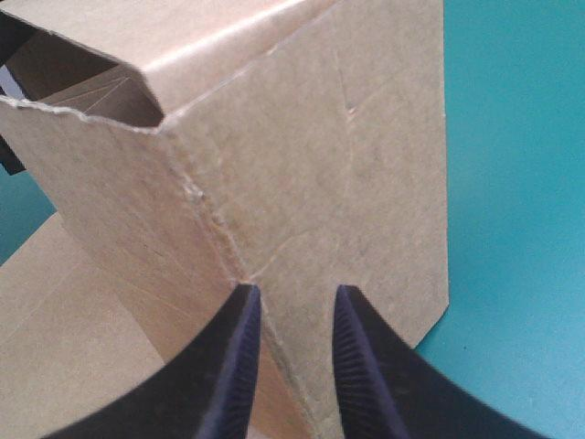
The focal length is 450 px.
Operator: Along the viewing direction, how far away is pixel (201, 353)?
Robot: 8.4 cm
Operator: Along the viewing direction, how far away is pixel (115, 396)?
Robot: 29.3 cm
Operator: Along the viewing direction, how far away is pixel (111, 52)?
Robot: 10.5 cm
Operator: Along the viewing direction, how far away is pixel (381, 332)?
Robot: 9.3 cm
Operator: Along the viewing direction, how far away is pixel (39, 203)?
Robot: 47.5 cm
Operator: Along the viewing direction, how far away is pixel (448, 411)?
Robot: 6.7 cm
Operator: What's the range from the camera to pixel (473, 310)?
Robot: 23.1 cm
